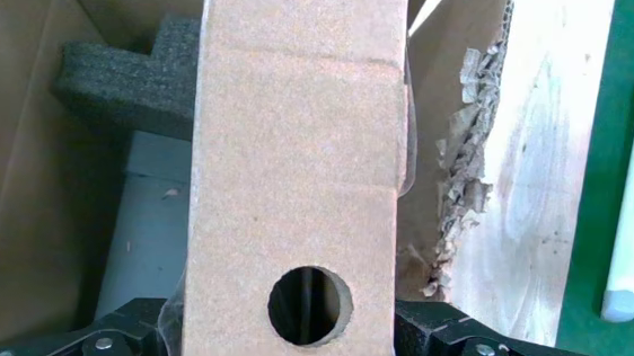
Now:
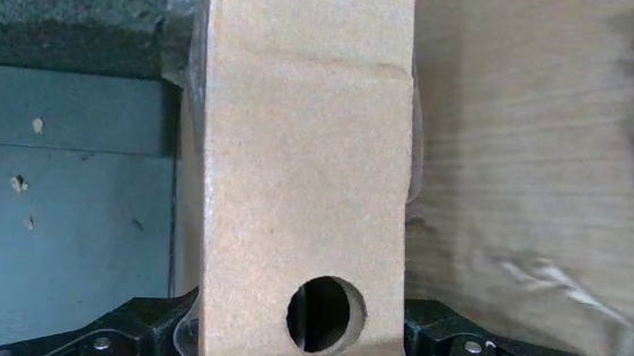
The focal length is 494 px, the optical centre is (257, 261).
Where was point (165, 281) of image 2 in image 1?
hidden
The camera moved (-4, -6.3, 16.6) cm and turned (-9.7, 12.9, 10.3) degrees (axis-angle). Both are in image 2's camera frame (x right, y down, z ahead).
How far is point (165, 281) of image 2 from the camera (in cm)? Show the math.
Match in image 1: hidden, so can't triangulate
Depth ~ 29.8 cm
